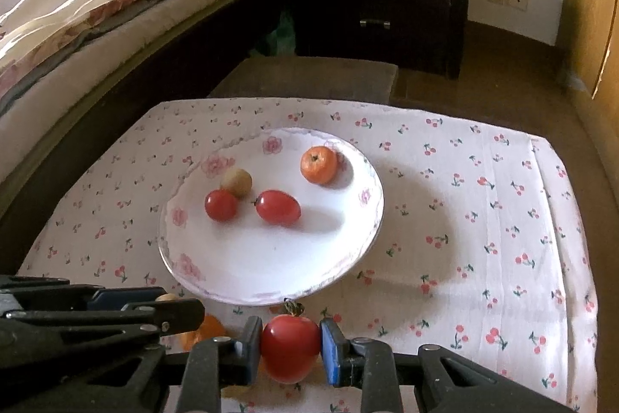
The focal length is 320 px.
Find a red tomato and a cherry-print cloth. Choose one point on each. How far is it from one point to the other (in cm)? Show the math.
Red tomato: pixel (290, 349), depth ~ 12.7 cm
Cherry-print cloth: pixel (478, 218), depth ~ 24.3 cm
Offset in the image plane ~ 17.9 cm
Depth offset = 24.3 - 12.7 = 11.6 cm
Total distance = sqrt(offset in the image plane**2 + depth offset**2) = sqrt(17.9**2 + 11.6**2) = 21.3 cm
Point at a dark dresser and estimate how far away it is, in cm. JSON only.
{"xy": [375, 4], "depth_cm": 70.9}
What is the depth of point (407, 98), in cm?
79.9
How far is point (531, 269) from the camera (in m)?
0.206
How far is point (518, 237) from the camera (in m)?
0.225
